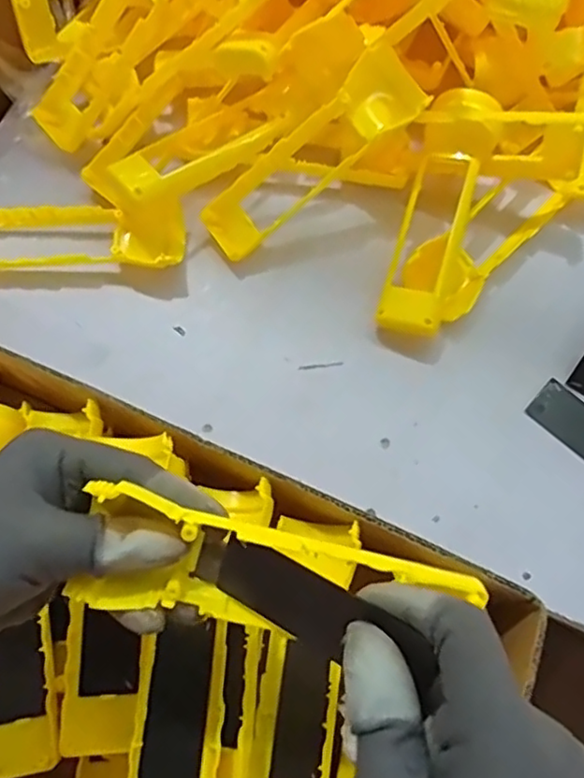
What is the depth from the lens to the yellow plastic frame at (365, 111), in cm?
41.3
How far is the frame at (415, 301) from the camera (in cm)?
40.9
